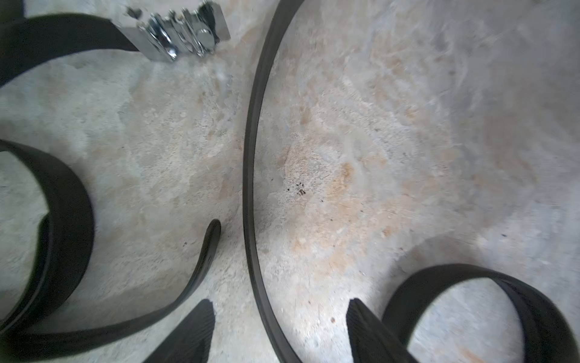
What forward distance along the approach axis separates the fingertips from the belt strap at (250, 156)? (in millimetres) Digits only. 100
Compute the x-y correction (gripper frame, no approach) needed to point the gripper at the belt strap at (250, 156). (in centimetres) 2.8 to the left, 3.3 up
